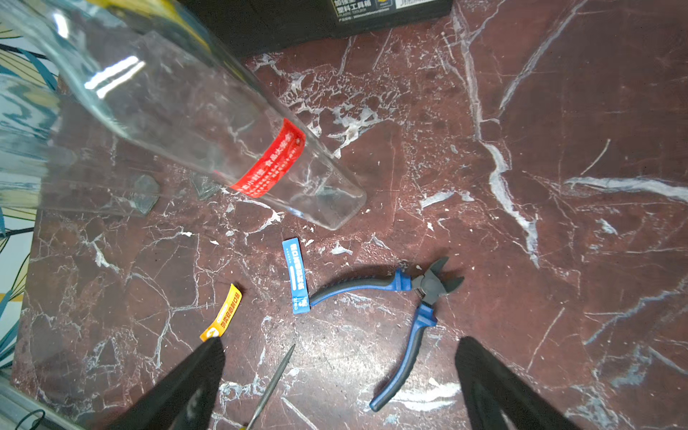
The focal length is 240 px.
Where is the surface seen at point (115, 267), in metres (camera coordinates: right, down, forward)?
(-0.363, 0.086, 0.395)

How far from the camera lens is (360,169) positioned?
27.5 centimetres

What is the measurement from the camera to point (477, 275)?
0.23 m

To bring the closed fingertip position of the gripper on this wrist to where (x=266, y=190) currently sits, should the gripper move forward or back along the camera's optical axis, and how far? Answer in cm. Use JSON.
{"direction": "forward", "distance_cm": 5.3}

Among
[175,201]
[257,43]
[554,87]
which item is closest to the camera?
[554,87]

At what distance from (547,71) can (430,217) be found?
16.3 cm

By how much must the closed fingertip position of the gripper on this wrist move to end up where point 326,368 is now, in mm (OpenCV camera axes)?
(-13, 111, 172)

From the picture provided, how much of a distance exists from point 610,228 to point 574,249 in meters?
0.03

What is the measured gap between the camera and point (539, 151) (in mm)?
221

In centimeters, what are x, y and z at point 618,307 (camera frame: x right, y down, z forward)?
(22.6, 7.2, 19.4)

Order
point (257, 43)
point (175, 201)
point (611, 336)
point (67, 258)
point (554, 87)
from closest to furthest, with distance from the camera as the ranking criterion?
point (611, 336)
point (554, 87)
point (257, 43)
point (175, 201)
point (67, 258)

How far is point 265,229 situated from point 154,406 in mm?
250

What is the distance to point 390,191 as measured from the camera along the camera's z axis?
26.1cm

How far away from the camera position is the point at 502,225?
22.5 cm

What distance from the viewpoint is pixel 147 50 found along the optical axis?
92 millimetres

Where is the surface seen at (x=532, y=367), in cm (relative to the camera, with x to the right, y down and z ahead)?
(16.8, 12.5, 20.9)

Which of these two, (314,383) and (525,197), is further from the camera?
(314,383)

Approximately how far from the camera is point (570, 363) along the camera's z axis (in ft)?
0.66

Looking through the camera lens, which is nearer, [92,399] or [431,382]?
[431,382]

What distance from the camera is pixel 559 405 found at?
20.1 cm

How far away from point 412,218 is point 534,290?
4.68 inches

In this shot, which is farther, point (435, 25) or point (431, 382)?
point (435, 25)

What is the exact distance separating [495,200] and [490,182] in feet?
0.06

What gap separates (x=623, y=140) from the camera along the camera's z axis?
0.20 m

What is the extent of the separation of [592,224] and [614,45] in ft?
0.48

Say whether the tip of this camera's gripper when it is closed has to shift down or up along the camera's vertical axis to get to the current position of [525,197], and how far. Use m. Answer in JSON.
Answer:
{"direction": "up", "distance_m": 0.063}

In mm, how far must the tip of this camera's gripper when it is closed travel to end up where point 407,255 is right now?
171
